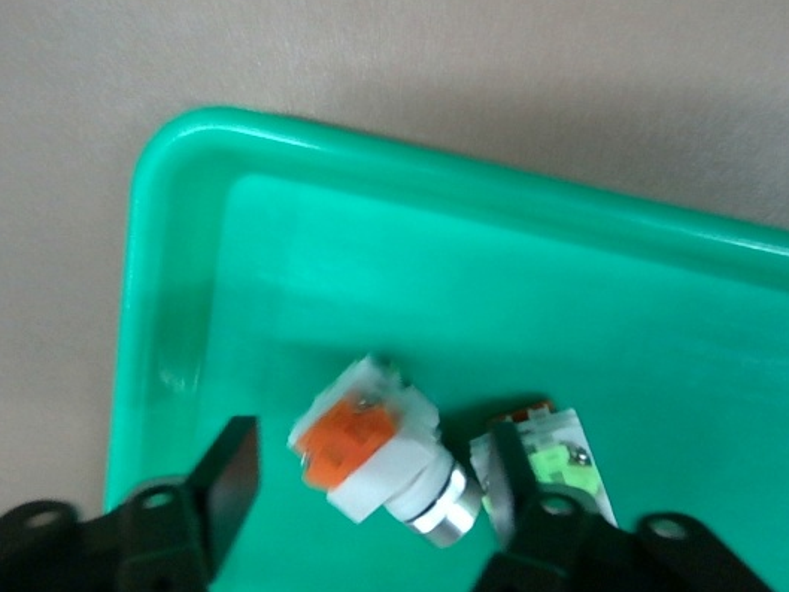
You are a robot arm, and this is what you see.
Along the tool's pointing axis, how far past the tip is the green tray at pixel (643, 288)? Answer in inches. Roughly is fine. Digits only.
1
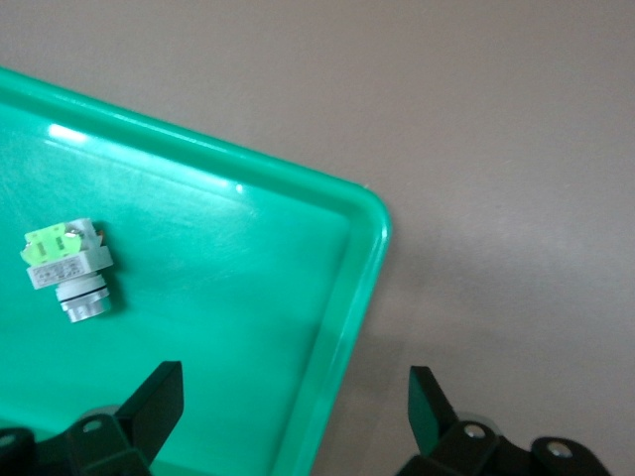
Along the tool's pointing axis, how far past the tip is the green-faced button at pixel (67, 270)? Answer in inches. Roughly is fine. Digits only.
3
